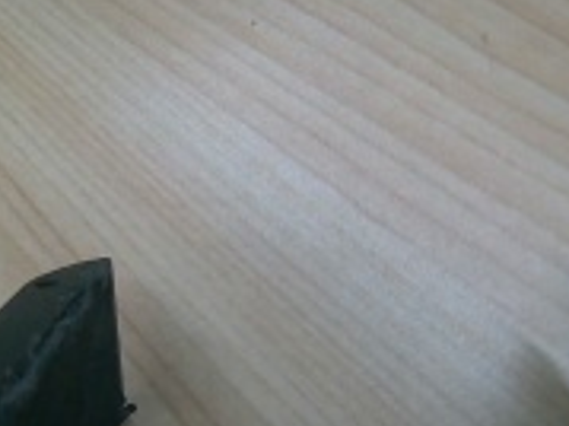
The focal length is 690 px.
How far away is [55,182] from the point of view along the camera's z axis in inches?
4.96

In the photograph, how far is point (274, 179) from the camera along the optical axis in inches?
5.00

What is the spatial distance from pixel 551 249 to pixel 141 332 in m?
0.073

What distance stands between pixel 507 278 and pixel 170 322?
5.8 cm

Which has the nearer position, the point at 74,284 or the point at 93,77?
the point at 74,284

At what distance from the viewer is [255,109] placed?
13.4 cm

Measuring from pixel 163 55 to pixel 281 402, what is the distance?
0.072 m

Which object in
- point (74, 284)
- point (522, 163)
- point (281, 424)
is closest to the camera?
point (74, 284)

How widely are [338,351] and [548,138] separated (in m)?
0.059

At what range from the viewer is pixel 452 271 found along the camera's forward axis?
11.9 cm

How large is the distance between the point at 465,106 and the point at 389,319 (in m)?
0.047

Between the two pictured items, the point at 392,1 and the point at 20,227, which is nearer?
the point at 20,227

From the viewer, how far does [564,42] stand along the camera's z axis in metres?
0.143

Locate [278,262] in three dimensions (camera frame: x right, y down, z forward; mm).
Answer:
(-1, 9, 120)

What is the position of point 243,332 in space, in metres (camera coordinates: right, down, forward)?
(-0.007, 0.020, 0.114)

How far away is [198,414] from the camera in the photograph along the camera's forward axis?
108 mm

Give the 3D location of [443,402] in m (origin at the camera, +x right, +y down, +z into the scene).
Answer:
(0.026, 0.031, 0.109)

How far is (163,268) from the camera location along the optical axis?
0.390ft

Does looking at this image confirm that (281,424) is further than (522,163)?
No

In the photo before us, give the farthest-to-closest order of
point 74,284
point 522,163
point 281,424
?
1. point 522,163
2. point 281,424
3. point 74,284

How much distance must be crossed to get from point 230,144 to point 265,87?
0.048 ft

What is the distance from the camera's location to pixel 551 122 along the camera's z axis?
0.134 meters

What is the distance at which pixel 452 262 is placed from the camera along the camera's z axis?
12.0cm
